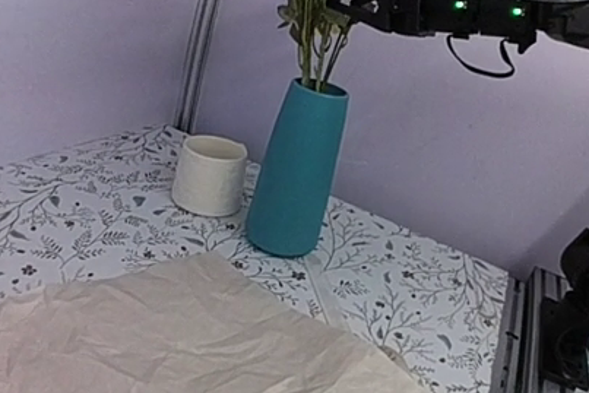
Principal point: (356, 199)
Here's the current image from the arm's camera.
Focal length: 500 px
How is the mug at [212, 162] positioned relative to the camera? Give its x, y, z in millimeters, where the axes are x forward, y left, z up.
(626, 187, 48)
What are the coordinates, in millimeters, of the vase in a camera-centered frame with axes x forward, y left, z up?
(578, 69, 34)
